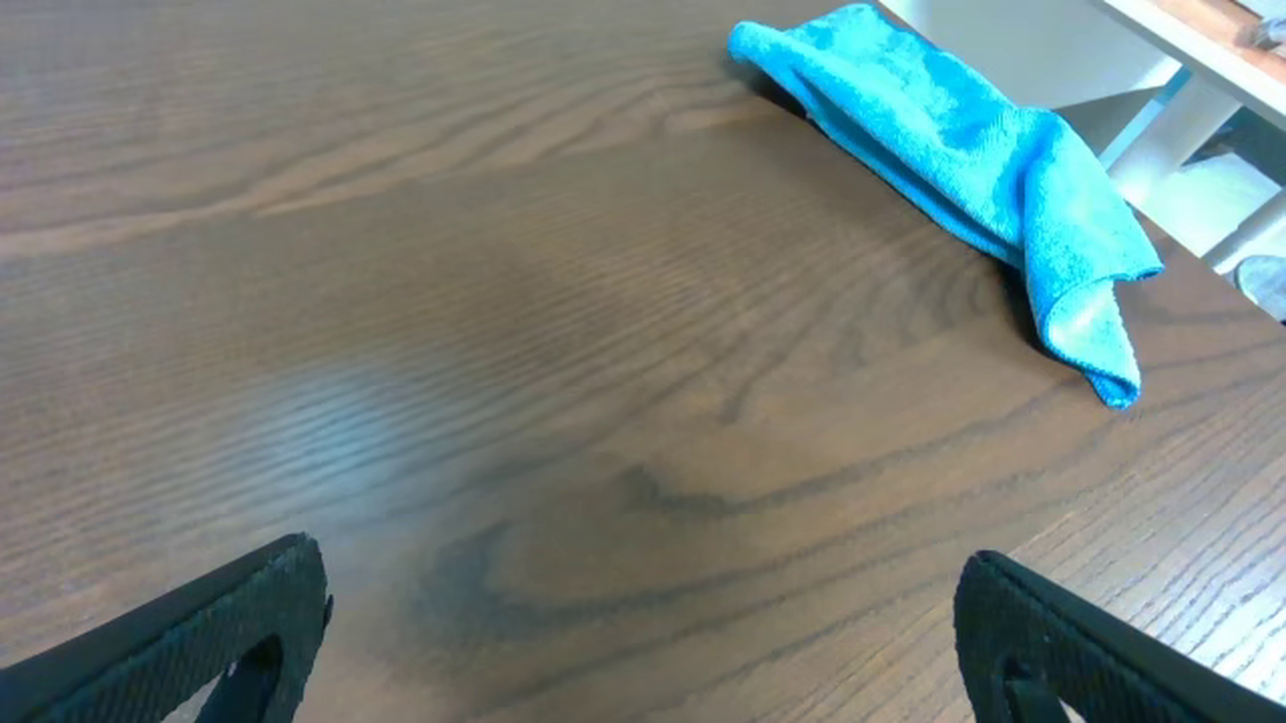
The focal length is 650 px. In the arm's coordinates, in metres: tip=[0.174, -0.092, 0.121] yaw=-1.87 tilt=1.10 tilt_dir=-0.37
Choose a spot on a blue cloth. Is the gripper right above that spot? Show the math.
Blue cloth: at (985, 159)
Going straight down, the gripper lands: below the image
Error right in the image ≈ 0.211 m
Error up in the image ≈ 0.287 m
Image right, in the arm's axes = (cos(yaw), sin(yaw)) = (cos(-1.87), sin(-1.87)) = (-0.295, -0.956)
Image up, in the arm's axes = (-sin(yaw), cos(yaw)) = (0.956, -0.295)
Move = error right × image right + error up × image up = 0.211 × (-0.295, -0.956) + 0.287 × (0.956, -0.295) = (0.212, -0.286) m
Goal = tip + move = (0.174, -0.092) + (0.212, -0.286) = (0.386, -0.378) m
Distance to move = √(0.212² + (-0.286)²) = 0.356 m
Lined up (within 0.02 m)? 0.356 ≥ 0.02, so no
